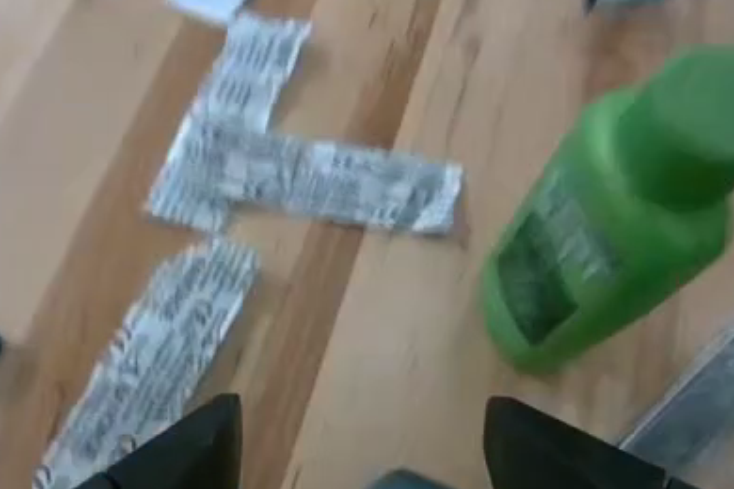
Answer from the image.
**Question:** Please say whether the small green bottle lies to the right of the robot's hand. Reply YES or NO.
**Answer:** YES

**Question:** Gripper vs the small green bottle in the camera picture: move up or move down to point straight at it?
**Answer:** up

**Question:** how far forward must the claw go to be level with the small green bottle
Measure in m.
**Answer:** ~0.014 meters

